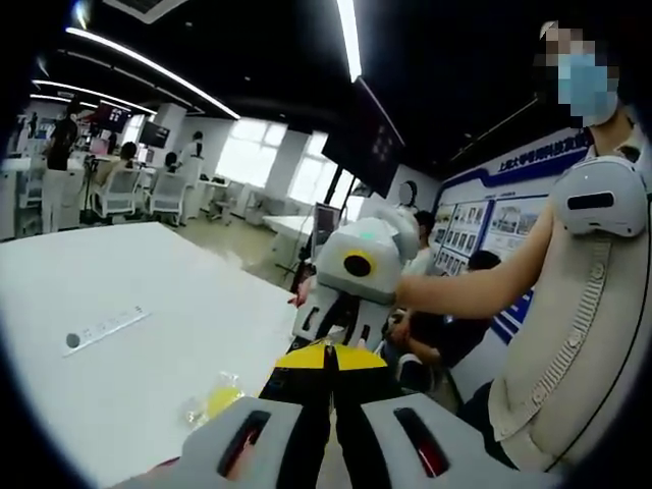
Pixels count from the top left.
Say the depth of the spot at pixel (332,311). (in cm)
19.8 cm
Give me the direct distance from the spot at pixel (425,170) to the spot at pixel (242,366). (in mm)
4892 mm
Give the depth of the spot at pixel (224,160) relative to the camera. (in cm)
486.7 cm
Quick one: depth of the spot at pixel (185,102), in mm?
3985 mm
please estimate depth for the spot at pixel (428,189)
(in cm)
430.7 cm
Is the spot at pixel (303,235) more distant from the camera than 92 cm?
yes
